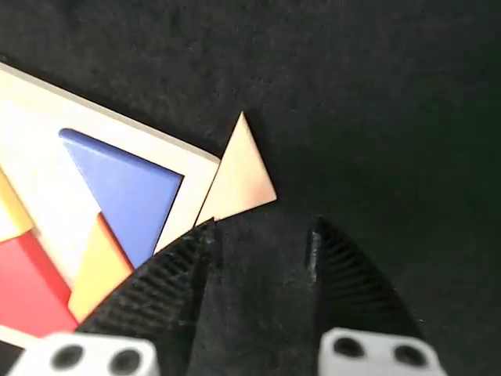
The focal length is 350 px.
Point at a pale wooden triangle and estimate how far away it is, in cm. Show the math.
Location: (239, 176)
Edge pixels: (218, 168), (275, 191)
Span in the image = √((275 − 218)² + (191 − 168)²) = 61 px
Actual span ≈ 2.3 cm
Distance from the camera = focal length × actual span / span in the image = 350 × 2.3 / 61 = 13.2 cm
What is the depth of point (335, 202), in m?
0.145
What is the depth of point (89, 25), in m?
0.123
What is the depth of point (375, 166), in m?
0.140
